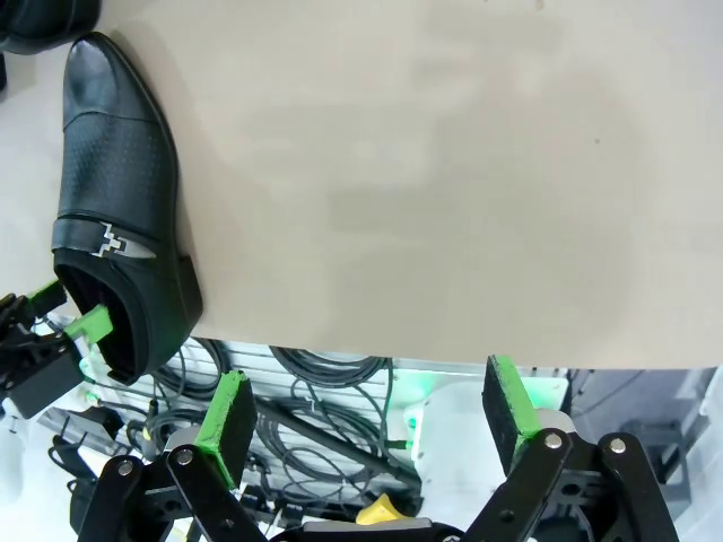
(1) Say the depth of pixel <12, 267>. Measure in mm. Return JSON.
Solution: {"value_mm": 411}
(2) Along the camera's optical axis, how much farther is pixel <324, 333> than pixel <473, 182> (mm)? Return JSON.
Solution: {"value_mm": 91}
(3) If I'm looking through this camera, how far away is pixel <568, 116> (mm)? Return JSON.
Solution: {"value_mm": 208}
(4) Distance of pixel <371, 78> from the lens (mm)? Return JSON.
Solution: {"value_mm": 224}
